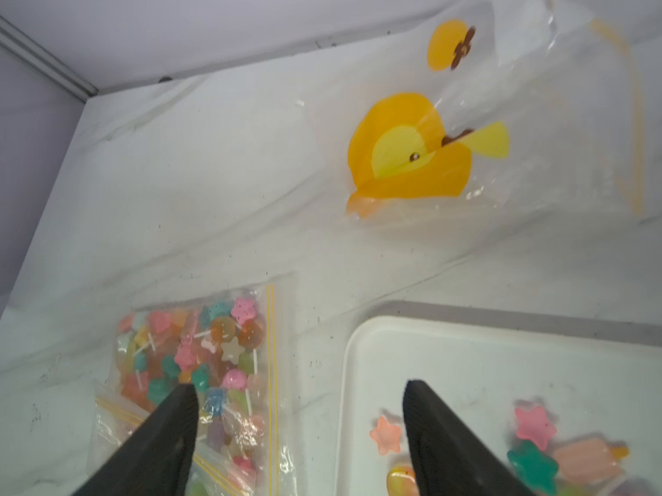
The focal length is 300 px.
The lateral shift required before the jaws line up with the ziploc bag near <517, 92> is 18.4cm to the right.
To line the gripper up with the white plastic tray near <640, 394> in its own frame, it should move 19.6cm to the right and 6.6cm down.
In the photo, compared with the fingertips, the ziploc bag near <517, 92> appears higher.
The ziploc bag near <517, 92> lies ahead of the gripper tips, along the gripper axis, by 20.8cm.
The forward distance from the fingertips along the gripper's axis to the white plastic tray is 5.0cm.
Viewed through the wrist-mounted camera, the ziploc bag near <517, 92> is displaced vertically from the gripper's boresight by 7.4cm up.
